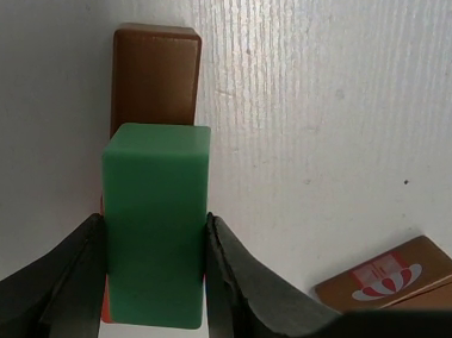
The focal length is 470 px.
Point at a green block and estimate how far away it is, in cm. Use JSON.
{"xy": [154, 162], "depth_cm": 13.2}
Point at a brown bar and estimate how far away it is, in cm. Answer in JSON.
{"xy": [156, 58], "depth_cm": 15.8}
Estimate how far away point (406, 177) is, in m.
0.21
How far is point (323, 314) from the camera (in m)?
0.07
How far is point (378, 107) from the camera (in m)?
0.20
